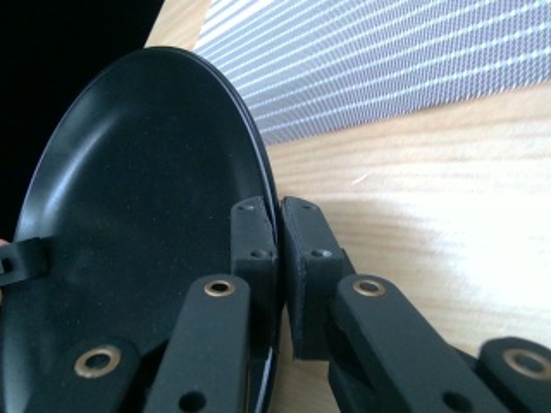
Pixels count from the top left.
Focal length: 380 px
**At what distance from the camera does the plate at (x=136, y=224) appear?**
19.4 centimetres

